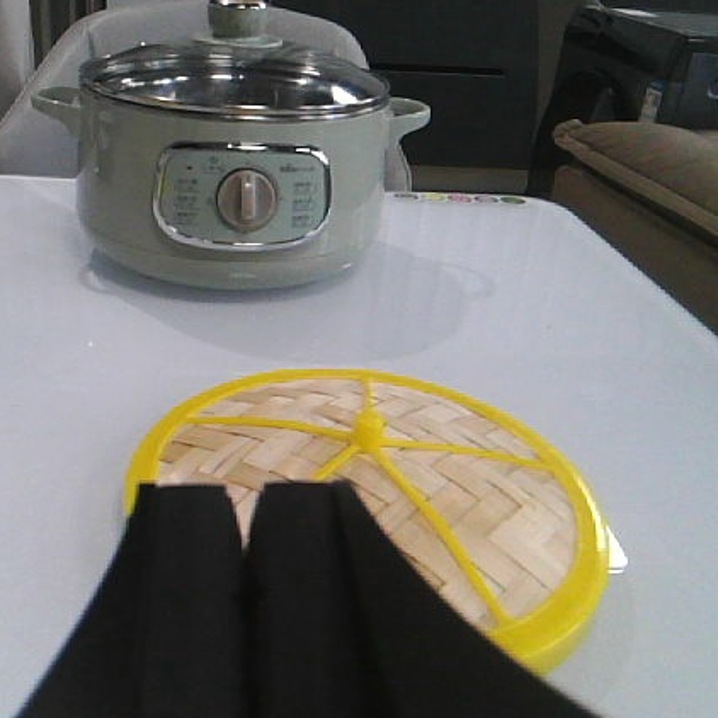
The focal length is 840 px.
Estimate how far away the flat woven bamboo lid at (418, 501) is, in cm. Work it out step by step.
Physical span ≈ 22.0 cm
Endpoints: (173, 407), (608, 575)
Span in pixels = √((608 - 173)² + (575 - 407)²) = 466 px
Depth = focal length · physical span / span in pixels = 840 · 22.0 / 466 = 39.7 cm
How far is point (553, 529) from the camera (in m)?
0.368
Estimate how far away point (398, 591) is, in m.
0.090
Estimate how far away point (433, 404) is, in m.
0.452
